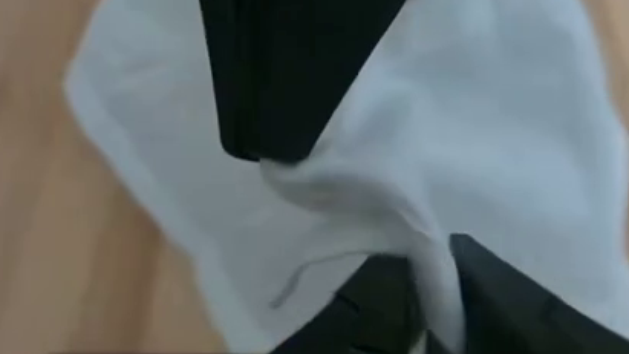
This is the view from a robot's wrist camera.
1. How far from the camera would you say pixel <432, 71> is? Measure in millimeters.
227
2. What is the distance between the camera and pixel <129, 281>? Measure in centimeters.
19.2
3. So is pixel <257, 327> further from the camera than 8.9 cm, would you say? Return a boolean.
True
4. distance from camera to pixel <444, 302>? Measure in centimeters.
8.6
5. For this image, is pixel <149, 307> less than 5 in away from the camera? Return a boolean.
False
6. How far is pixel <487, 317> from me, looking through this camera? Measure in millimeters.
73
